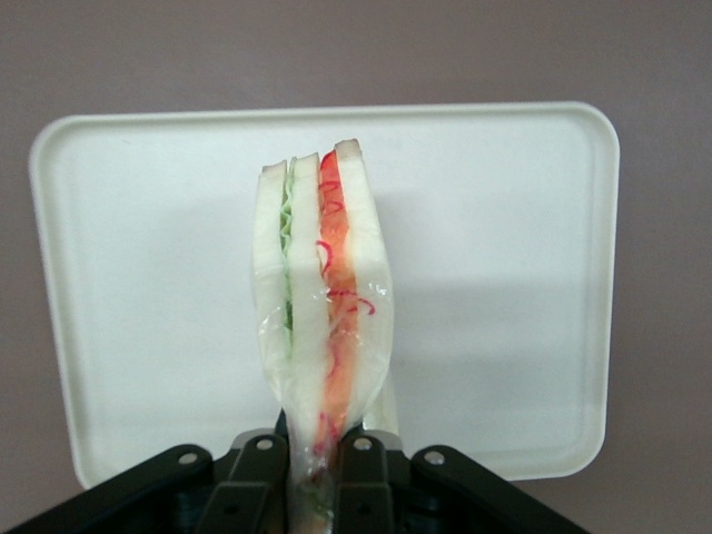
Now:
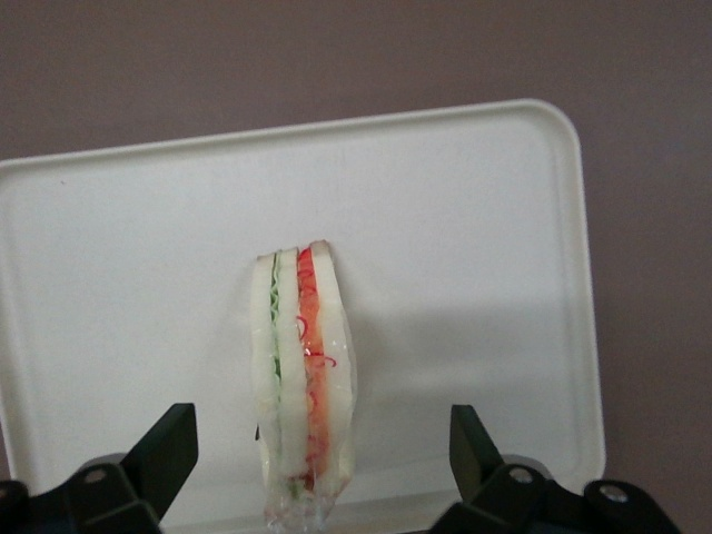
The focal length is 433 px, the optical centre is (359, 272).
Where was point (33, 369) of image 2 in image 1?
[90, 318]
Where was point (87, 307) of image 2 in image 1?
[144, 264]
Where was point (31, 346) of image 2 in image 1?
[89, 296]
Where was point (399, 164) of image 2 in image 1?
[450, 152]
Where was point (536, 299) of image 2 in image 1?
[561, 289]
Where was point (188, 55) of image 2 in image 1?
[258, 26]
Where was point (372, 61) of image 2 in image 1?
[434, 50]
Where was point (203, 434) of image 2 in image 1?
[245, 389]
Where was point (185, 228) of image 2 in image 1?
[242, 196]
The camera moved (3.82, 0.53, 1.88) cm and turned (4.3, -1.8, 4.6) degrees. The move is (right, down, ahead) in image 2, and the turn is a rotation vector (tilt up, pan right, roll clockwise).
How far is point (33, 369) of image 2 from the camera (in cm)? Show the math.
Same point in image 1: (90, 318)
Lens distortion: small
Without the rotation = (90, 318) rotated by (-4.3, 1.8, -4.6) degrees = (111, 371)
Disparity in x = 111 - 33 = 78 px
Pixels from centre = 111 - 359 = -248 px
Depth = (focal length · move right - pixels from centre · move ahead) / disparity = (433 · 3.82 - (-248) · 1.88) / 78 = (1654.06 - (-466.24)) / 78 = 2120.3 / 78 = 27.2 cm
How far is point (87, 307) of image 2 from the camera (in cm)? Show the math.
Same point in image 1: (144, 264)
Lens distortion: small
Without the rotation = (144, 264) rotated by (-4.3, 1.8, -4.6) degrees = (161, 313)
Disparity in x = 161 - 87 = 74 px
Pixels from centre = 161 - 359 = -198 px
Depth = (focal length · move right - pixels from centre · move ahead) / disparity = (433 · 3.82 - (-198) · 1.88) / 74 = (1654.06 - (-372.24)) / 74 = 2026.3 / 74 = 27.4 cm
